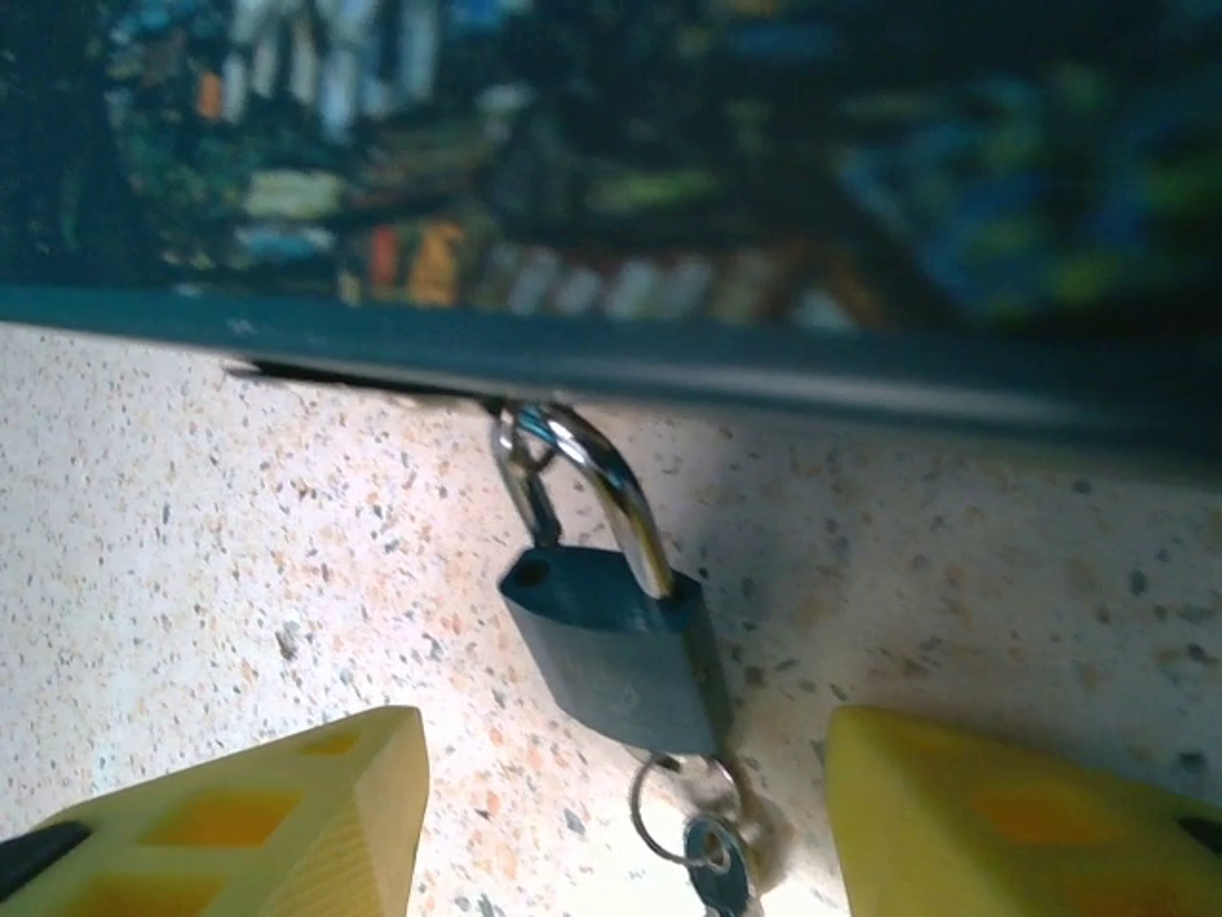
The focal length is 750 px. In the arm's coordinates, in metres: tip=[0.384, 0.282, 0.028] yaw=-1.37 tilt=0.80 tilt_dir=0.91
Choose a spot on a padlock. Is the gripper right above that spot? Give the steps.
Padlock: pixel (617, 629)
Spot straight below the gripper: (624, 744)
Error right in the image ≈ 0.007 m
Error up in the image ≈ 0.015 m
Image right, in the arm's axes = (cos(yaw), sin(yaw)) = (cos(-1.37), sin(-1.37)) = (0.199, -0.980)
Image up, in the arm's axes = (-sin(yaw), cos(yaw)) = (0.980, 0.199)
Move = error right × image right + error up × image up = 0.007 × (0.199, -0.980) + 0.015 × (0.980, 0.199) = (0.016, -0.004) m
Target = tip + move = (0.384, 0.282) + (0.016, -0.004) = (0.400, 0.278) m
Length of the move = √(0.016² + (-0.004)²) = 0.016 m
Lined up (within 0.02 m)? 0.016 < 0.02, so yes
